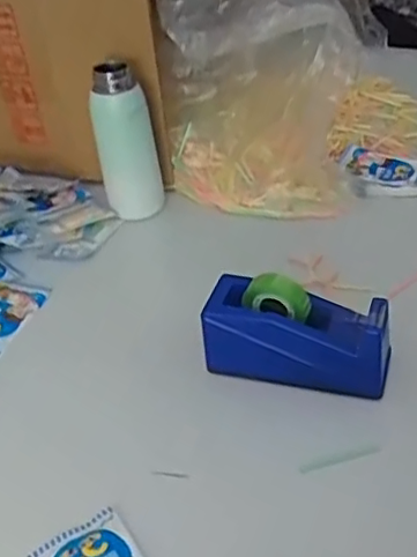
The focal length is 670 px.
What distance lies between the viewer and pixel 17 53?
792mm

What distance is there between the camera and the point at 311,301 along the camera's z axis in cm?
54.5

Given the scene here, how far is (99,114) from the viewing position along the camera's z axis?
0.722m

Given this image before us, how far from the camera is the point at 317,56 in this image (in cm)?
76.3

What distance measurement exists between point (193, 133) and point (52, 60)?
17.7cm

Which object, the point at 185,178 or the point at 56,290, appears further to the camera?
the point at 185,178

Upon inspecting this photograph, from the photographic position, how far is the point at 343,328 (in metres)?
0.506

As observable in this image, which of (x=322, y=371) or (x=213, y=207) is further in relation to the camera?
(x=213, y=207)

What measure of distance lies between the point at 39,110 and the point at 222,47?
0.231 metres

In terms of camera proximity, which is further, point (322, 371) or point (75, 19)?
point (75, 19)

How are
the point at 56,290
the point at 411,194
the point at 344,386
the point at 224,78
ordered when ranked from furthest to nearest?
the point at 224,78
the point at 411,194
the point at 56,290
the point at 344,386

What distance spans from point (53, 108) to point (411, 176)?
434 mm

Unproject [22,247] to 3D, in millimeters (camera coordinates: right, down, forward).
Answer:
(-203, -33, 748)

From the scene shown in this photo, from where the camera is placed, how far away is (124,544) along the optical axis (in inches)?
17.46

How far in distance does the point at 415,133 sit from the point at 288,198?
248mm

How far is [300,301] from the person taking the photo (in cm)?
53.2

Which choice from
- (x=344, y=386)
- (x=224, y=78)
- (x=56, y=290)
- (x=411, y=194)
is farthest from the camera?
(x=224, y=78)

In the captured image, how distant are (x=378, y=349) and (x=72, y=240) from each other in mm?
384

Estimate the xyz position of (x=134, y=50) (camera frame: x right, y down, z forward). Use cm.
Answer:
(-7.9, -24.6, 74.1)

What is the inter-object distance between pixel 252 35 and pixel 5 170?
0.365 metres

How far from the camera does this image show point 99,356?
2.037ft

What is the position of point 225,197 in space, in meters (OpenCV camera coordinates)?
(0.020, -0.094, 0.776)

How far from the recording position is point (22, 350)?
2.018ft
